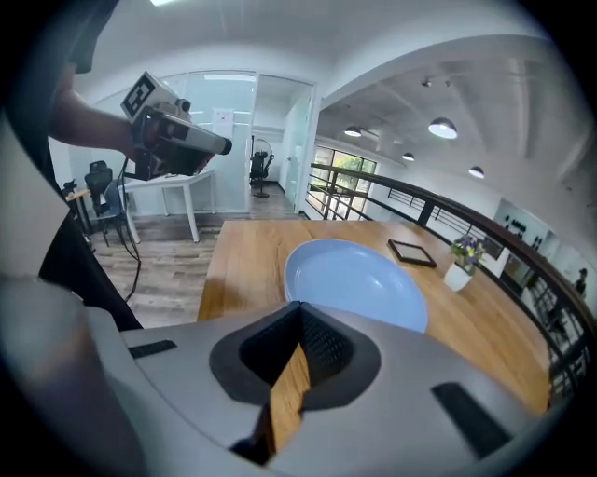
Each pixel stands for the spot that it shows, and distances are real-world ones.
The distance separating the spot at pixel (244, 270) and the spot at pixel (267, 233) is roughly 15.5 centimeters.
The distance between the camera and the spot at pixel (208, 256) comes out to 134.5 centimeters.
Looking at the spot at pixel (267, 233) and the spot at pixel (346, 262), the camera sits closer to the spot at pixel (346, 262).
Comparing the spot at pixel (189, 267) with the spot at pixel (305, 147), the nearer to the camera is the spot at pixel (189, 267).
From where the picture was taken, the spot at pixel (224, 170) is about 203.7 centimeters away.
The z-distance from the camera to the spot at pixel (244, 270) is 26.7 centimeters.
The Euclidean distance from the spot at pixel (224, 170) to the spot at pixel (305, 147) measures 141.0 centimeters.
